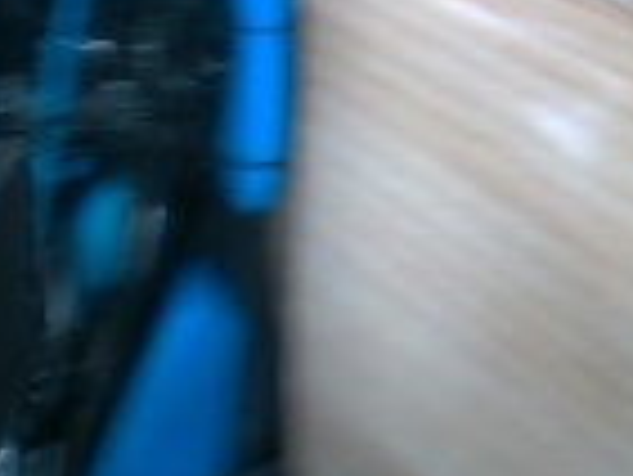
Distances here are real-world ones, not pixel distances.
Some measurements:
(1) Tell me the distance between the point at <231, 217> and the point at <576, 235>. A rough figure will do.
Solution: 6 cm
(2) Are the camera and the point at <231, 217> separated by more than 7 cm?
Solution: Yes
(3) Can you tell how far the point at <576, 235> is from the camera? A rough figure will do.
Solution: 16 cm
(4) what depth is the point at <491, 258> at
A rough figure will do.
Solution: 16 cm
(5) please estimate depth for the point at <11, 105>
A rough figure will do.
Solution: 14 cm
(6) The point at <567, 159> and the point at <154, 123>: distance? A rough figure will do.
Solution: 7 cm
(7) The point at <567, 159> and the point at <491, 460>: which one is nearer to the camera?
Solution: The point at <491, 460>
